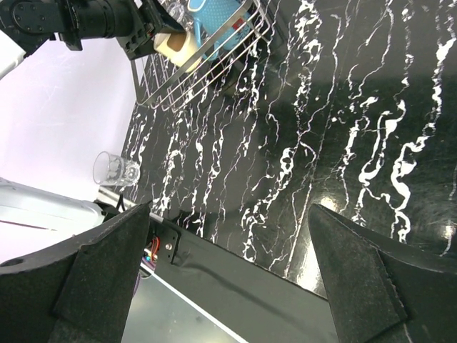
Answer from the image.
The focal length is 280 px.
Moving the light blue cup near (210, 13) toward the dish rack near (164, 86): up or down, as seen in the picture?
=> Down
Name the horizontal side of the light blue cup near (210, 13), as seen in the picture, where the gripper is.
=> Right
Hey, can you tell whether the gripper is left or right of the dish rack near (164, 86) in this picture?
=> Right
